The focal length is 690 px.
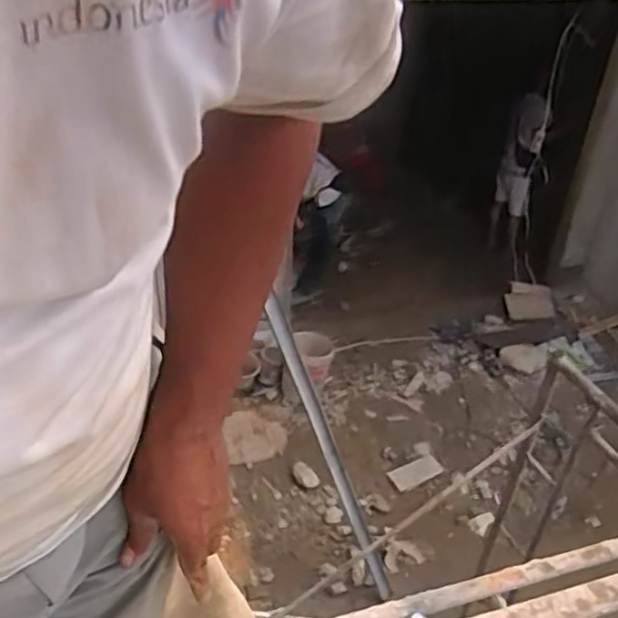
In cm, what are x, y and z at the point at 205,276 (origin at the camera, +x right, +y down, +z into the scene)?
(-6.5, -1.5, 44.7)

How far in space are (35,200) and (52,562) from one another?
316 millimetres

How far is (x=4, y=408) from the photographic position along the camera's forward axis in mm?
274

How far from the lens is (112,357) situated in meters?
0.32

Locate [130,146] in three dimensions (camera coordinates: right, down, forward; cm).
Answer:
(-6.0, -5.1, 24.8)

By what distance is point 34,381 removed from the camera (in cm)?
28.3

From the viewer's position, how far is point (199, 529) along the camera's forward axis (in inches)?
19.42

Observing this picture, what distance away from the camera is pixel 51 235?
245mm

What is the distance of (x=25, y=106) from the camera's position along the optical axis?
0.22m

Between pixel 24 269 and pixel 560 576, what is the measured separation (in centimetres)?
135.4

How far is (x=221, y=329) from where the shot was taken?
0.46 metres

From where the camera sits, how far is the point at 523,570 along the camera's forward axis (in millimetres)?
1320

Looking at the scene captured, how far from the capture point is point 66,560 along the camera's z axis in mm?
463

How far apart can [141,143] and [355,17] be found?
15.1 cm

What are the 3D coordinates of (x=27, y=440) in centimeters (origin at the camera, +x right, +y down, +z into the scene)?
(-11.7, 5.7, 28.3)
